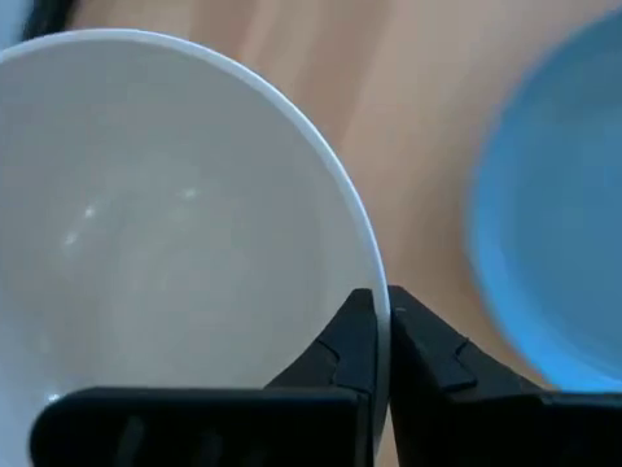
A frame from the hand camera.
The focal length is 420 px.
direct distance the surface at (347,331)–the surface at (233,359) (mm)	81
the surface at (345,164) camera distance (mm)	298
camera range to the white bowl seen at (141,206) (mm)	150
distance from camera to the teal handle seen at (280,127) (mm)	teal handle not visible
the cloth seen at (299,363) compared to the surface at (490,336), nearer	cloth not found
